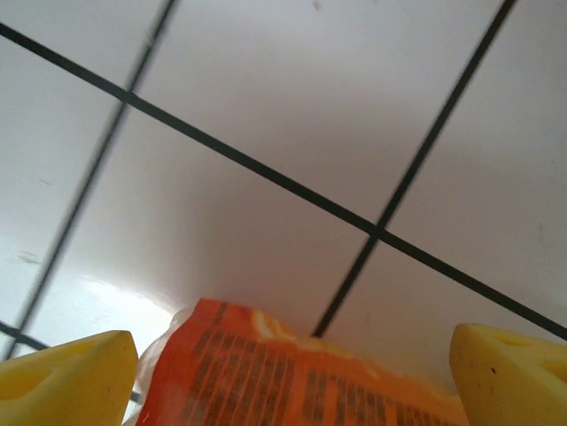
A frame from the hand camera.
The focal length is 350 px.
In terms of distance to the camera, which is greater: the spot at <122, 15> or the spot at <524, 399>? The spot at <122, 15> is the farther one.
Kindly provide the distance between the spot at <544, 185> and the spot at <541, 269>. roughly 2.9 cm
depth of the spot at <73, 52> The camera is 12.1 cm from the spot at <73, 52>.
